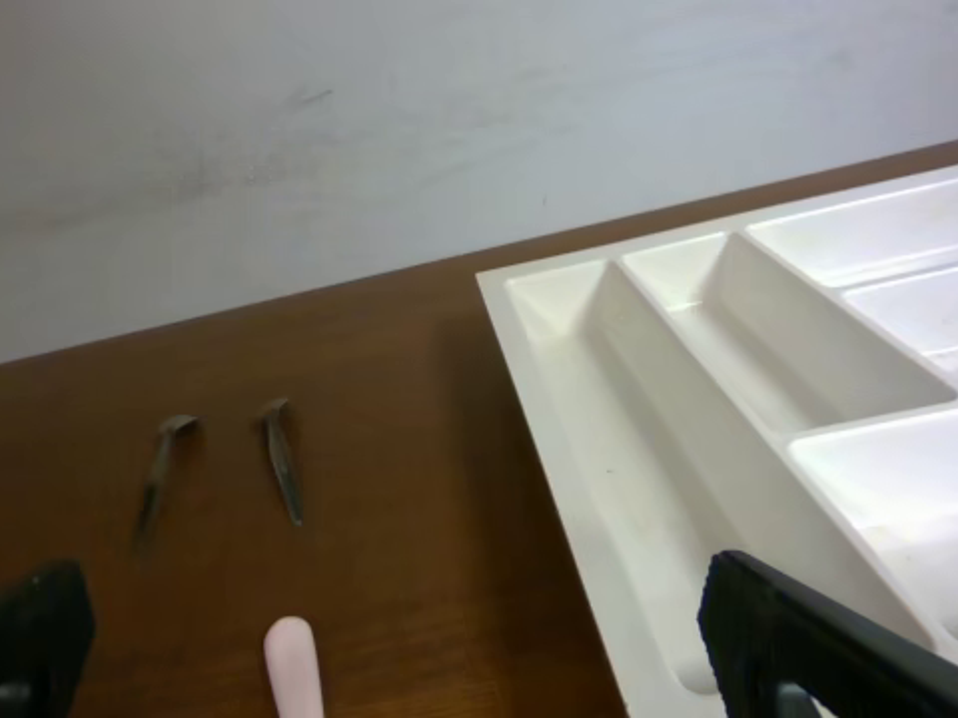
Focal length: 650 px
(1) Which way is the slim metal utensil located at (276,445) from the gripper, left or right?
a) right
b) left
Solution: b
(2) How much does the wrist need to advance for the fingertips to be even with the slim metal utensil located at (276,445)?
a) 156 mm
b) 86 mm
c) 284 mm
d) 47 mm
Solution: c
